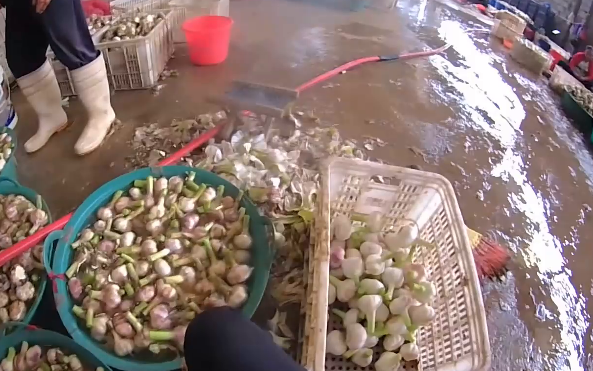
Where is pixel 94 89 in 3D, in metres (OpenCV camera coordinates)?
(-0.770, -0.374, 0.928)

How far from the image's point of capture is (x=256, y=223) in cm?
72.9

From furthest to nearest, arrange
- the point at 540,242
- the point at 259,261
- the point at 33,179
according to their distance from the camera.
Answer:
the point at 540,242, the point at 33,179, the point at 259,261

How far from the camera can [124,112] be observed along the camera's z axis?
48.69 inches

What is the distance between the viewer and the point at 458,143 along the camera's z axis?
1.375m

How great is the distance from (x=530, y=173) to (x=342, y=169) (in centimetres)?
137.7

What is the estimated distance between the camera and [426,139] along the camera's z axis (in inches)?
53.16

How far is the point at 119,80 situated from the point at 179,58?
16.92 inches

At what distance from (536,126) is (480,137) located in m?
1.004

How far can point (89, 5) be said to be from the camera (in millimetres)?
1375

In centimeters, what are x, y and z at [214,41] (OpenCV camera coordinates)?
(-42.7, -76.2, 142.9)

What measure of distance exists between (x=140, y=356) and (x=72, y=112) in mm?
1317

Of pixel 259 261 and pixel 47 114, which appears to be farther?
pixel 47 114

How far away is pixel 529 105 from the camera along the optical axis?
210.8cm

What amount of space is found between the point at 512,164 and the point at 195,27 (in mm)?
1873

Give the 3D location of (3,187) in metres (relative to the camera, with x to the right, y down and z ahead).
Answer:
(-0.971, 0.005, 0.646)

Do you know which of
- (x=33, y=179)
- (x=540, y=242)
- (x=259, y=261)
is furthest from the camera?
(x=540, y=242)

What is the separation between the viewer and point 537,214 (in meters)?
1.147

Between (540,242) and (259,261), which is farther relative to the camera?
(540,242)

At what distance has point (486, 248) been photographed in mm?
948

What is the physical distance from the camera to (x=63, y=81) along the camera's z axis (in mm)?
1173

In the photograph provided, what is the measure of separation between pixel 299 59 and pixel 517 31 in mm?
4584
